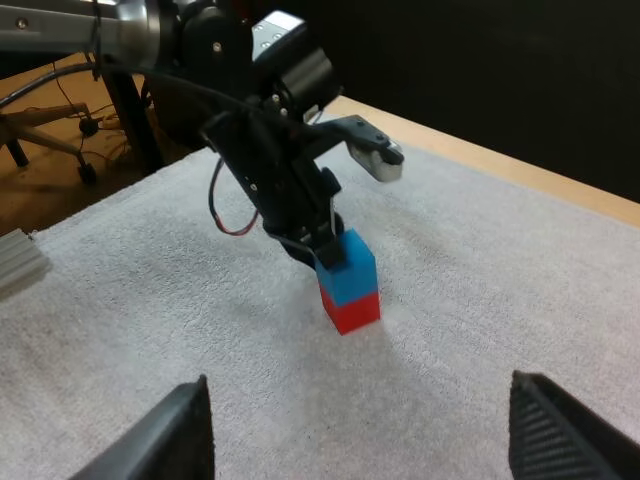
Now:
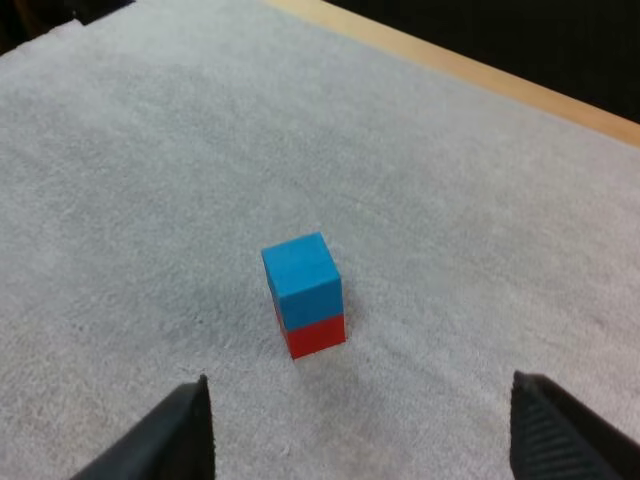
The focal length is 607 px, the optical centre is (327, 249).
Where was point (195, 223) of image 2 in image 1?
[304, 335]
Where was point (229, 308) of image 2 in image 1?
[334, 422]
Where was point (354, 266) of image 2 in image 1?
[458, 386]
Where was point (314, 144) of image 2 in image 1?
[418, 261]
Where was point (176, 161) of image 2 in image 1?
[289, 276]
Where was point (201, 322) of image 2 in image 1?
[308, 434]
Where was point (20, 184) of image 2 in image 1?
[152, 294]
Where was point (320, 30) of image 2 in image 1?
[424, 154]
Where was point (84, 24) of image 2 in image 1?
[214, 151]
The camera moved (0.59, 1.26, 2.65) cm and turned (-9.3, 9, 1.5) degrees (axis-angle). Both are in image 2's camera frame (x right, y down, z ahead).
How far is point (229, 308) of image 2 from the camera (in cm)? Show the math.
Match in image 1: (334, 422)
Lens distortion: small
With the camera's turn undone = (334, 422) rotated by (9.3, -9, -1.5) degrees = (242, 321)
Disparity in x = 242 − 229 = 13 px
Pixels from centre = 242 − 327 = -85 px
Depth = (focal length × move right − pixels from centre × move ahead) / disparity = (607 × 0.59 − (-85) × 2.65) / 13 = (358.13 − (-225.25)) / 13 = 583.38 / 13 = 44.9 cm
